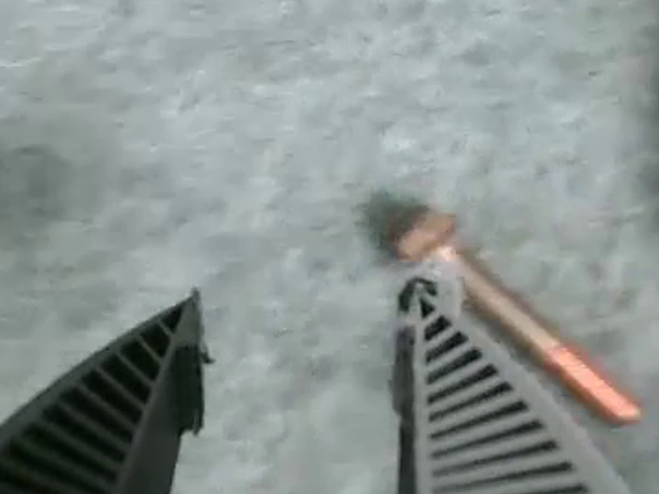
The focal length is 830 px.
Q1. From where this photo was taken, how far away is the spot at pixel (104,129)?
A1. 21 cm.

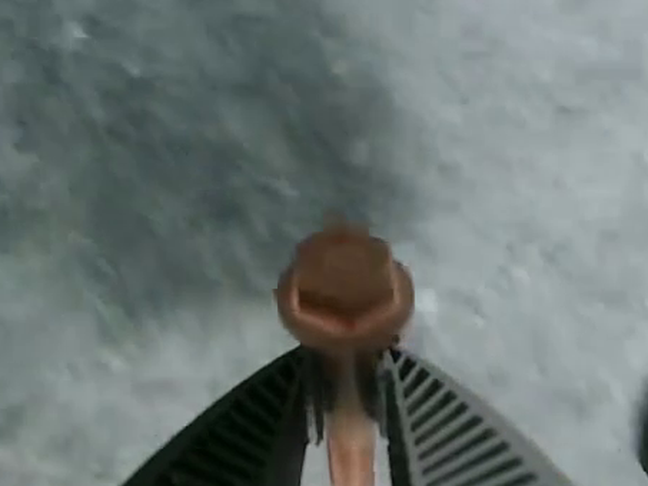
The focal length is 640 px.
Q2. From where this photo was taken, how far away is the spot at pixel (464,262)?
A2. 16 cm.

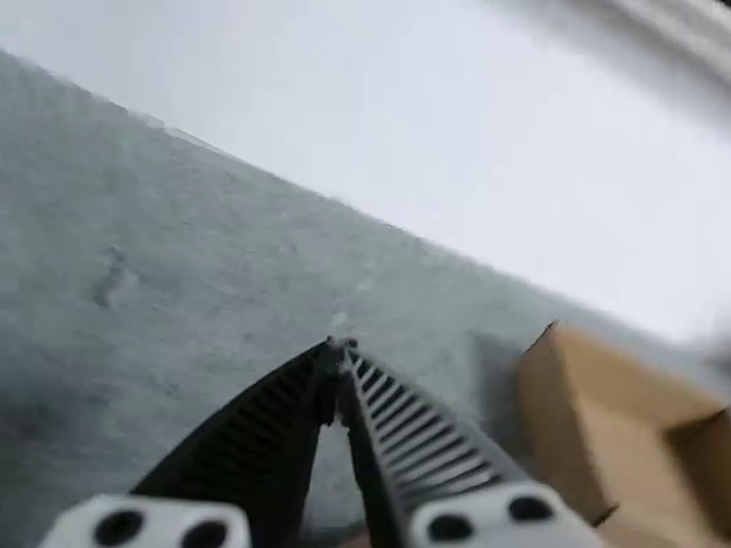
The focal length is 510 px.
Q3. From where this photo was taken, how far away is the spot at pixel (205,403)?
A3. 25 cm.

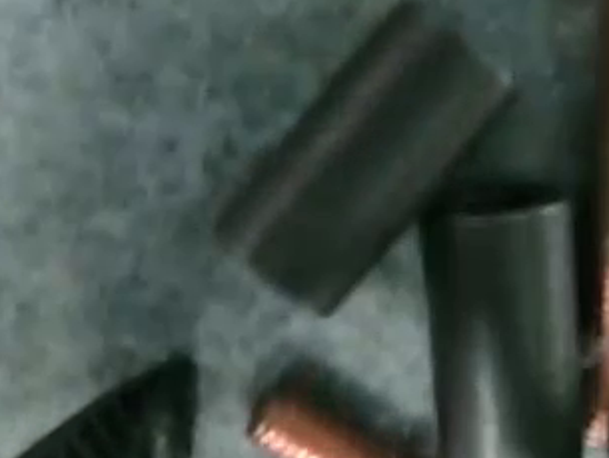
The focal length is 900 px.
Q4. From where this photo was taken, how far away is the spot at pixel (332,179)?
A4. 10 cm.

